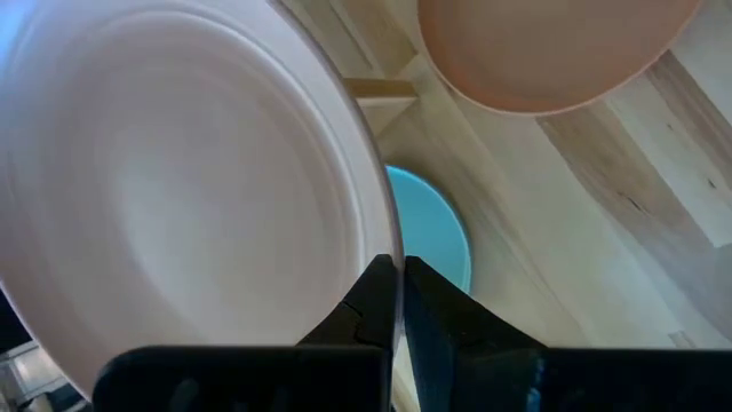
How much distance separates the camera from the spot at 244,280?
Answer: 0.156 m
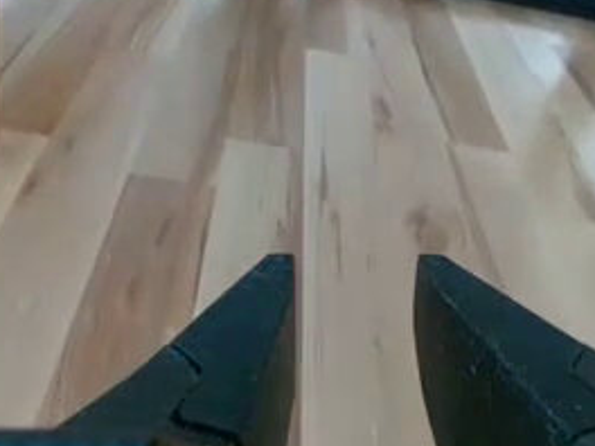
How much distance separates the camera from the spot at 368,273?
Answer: 0.337 m
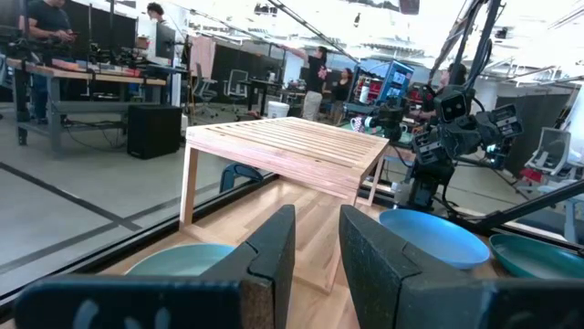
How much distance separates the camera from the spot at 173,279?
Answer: 0.036 m
